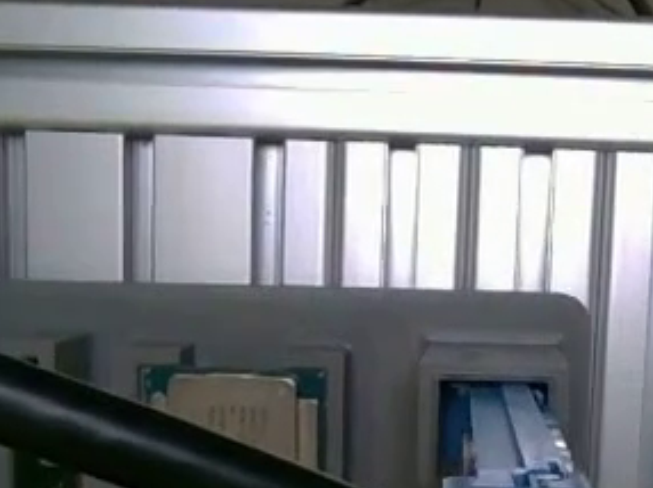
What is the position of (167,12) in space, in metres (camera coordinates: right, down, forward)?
(-0.046, -0.068, 0.283)

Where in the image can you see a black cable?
[188, 464]

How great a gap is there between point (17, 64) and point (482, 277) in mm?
155

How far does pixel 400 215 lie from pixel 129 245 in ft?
0.274

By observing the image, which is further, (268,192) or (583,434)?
(268,192)

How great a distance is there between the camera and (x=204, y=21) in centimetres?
28.1

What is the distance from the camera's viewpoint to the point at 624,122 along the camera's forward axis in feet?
0.851

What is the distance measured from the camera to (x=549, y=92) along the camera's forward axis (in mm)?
264

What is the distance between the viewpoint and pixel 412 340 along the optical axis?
10.25 inches

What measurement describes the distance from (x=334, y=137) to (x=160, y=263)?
2.55 inches

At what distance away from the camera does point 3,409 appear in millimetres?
78

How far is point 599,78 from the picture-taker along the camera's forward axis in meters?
0.262

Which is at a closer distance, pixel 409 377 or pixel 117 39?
pixel 409 377

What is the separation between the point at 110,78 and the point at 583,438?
179 millimetres

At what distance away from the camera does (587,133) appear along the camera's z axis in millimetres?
261

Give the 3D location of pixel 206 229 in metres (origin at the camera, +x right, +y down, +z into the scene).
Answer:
(-0.035, -0.004, 0.281)

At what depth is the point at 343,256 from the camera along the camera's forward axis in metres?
0.274

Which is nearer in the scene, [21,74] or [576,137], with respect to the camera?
[576,137]
